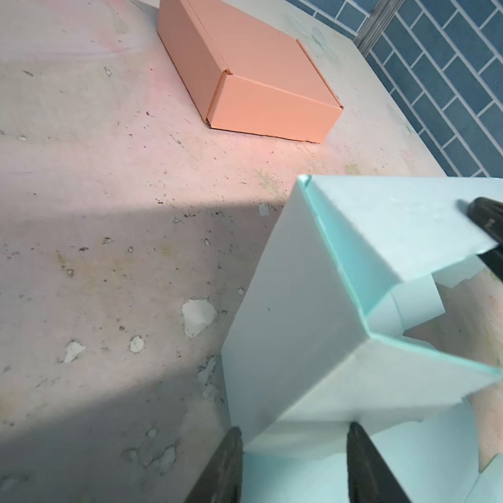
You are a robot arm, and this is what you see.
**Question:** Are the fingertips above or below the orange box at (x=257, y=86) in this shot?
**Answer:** In the shot, the fingertips are below the orange box at (x=257, y=86).

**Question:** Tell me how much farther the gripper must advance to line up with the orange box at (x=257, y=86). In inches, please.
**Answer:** For the fingertips to be even with the orange box at (x=257, y=86), the arm must advance 7.8 inches.

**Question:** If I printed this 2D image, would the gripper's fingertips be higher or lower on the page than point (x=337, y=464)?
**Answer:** The gripper's fingertips are higher in the 2D image.

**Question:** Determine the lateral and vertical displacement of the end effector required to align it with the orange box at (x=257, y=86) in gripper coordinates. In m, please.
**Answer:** The in-plane displacement from the gripper axis to the orange box at (x=257, y=86) amounts to 0.024 metres to the left and 0.112 metres up.

